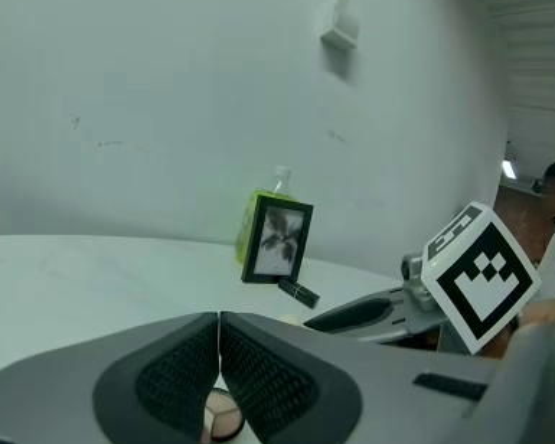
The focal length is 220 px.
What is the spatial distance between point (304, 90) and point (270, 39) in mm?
140

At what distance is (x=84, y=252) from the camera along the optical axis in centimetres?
27.3

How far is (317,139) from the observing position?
53.2 centimetres

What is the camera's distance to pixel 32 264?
19.0 centimetres

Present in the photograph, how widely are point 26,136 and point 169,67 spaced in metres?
0.328

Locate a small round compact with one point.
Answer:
[221, 418]

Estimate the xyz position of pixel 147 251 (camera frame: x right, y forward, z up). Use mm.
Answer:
(-239, 357, -59)

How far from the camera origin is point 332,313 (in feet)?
0.774

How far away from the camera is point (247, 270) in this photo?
0.376 m

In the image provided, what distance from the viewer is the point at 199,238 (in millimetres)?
469

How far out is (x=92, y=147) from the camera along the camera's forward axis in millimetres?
305

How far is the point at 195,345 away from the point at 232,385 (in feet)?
0.112

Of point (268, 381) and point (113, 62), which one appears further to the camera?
point (113, 62)

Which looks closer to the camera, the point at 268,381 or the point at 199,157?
the point at 268,381

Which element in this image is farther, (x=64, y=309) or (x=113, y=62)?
(x=113, y=62)

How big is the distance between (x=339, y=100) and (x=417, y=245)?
2.444ft

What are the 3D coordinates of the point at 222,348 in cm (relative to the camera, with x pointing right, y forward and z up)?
(-2.5, 9.9, -6.4)

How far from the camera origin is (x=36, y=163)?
9.90 inches
